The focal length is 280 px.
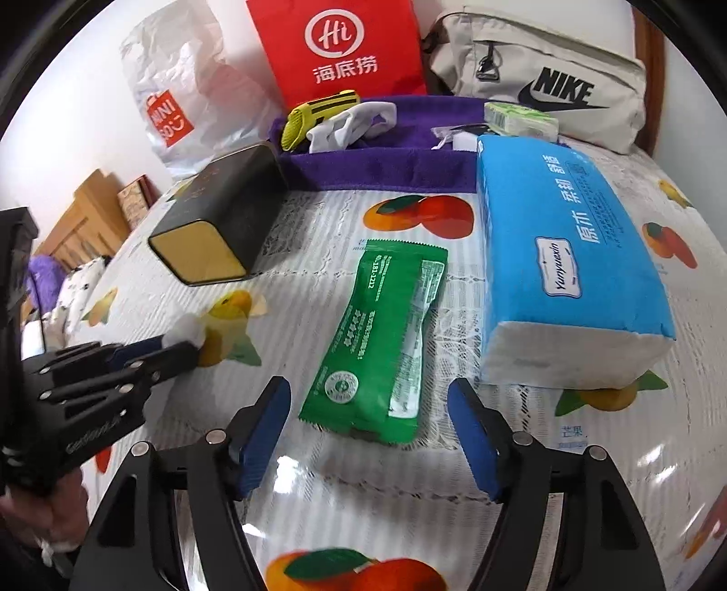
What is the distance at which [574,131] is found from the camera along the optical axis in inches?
9.88

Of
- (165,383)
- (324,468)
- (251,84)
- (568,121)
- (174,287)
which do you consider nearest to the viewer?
(324,468)

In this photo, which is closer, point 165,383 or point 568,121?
point 165,383

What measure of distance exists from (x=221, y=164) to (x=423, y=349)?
22.8 centimetres

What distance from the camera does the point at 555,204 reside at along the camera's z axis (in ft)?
0.328

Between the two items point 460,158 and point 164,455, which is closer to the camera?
point 164,455

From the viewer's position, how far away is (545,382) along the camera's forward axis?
4.22 inches

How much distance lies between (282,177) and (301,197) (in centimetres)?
2.8

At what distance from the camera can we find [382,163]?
8.16 inches

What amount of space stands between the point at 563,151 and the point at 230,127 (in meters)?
0.434

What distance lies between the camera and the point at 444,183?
0.672ft

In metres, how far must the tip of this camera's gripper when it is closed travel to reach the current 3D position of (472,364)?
0.050

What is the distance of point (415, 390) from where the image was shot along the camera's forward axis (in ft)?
0.403

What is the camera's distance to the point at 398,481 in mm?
104

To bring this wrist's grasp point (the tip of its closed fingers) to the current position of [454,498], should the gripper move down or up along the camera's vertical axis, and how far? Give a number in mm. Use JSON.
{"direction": "down", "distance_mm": 43}

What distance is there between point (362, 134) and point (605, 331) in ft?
1.021

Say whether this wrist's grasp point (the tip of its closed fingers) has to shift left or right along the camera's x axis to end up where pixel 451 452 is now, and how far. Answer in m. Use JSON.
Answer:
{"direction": "right", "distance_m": 0.034}

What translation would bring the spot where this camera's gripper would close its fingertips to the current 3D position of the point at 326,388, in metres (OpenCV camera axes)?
(-0.022, 0.002, 0.002)

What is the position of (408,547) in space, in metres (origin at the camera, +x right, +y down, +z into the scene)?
(0.017, 0.100, 0.085)

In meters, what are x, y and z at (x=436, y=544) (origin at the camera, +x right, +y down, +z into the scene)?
(0.028, 0.098, 0.083)

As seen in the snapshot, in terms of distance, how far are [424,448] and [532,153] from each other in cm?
17.2

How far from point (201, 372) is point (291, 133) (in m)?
0.232

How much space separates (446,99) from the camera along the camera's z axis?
292 mm

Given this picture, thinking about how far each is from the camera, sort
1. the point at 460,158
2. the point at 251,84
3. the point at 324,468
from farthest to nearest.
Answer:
the point at 251,84
the point at 460,158
the point at 324,468

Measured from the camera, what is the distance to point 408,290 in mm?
153

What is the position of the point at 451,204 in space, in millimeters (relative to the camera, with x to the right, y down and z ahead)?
(64, -81, 201)

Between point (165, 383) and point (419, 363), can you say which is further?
point (165, 383)
